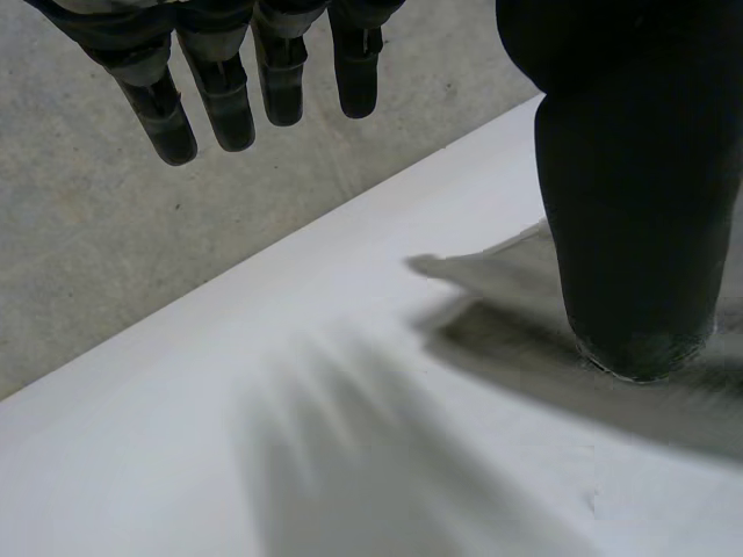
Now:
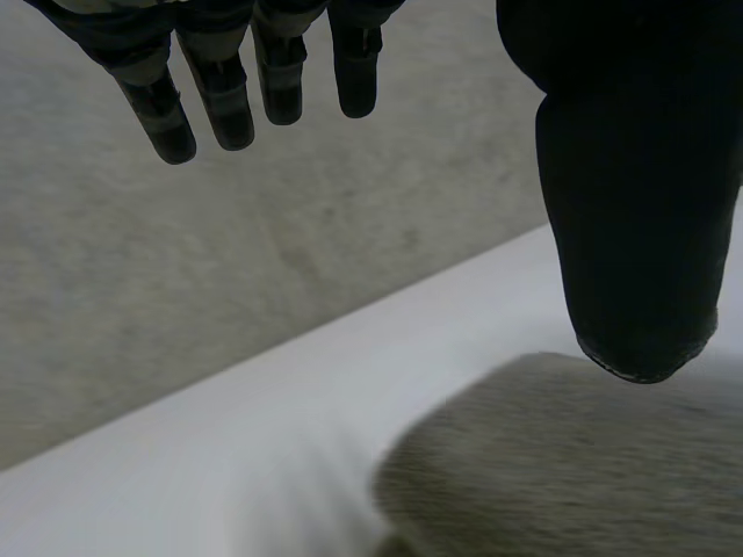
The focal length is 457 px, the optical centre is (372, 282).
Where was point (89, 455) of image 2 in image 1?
[170, 325]
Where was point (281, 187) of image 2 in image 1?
[316, 35]
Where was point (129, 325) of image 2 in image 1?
[179, 198]
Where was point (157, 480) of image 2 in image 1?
[258, 326]
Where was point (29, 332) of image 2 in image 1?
[80, 210]
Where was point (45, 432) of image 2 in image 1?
[115, 313]
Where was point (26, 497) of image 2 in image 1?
[121, 364]
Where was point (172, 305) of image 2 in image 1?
[220, 174]
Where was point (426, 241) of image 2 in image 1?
[466, 93]
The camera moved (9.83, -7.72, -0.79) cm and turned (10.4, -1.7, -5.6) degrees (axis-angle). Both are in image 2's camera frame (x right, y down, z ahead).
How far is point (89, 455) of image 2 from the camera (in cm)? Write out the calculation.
Same point in image 1: (170, 325)
Lens distortion: small
Corrected for the turn = (170, 325) rotated by (-10.4, 1.7, 5.6) degrees = (173, 390)
Shift in x = 173 − 89 = 84 px
Pixels from centre = 173 − 372 = -199 px
Depth = (focal length × move right − pixels from centre × move ahead) ÷ shift = (457 × 9.83 − (-199) × (-0.79)) ÷ 84 = (4492.31 − 157.21) ÷ 84 = 4335.1 ÷ 84 = 51.6 cm
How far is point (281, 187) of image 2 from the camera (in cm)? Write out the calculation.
Same point in image 1: (316, 35)
Lens distortion: small
Corrected for the turn = (316, 35) rotated by (-10.4, 1.7, 5.6) degrees = (352, 131)
Shift in x = 352 − 281 = 71 px
Pixels from centre = 352 − 372 = -20 px
Depth = (focal length × move right − pixels from centre × move ahead) ÷ shift = (457 × 9.83 − (-20) × (-0.79)) ÷ 71 = (4492.31 − 15.8) ÷ 71 = 4476.51 ÷ 71 = 63.0 cm
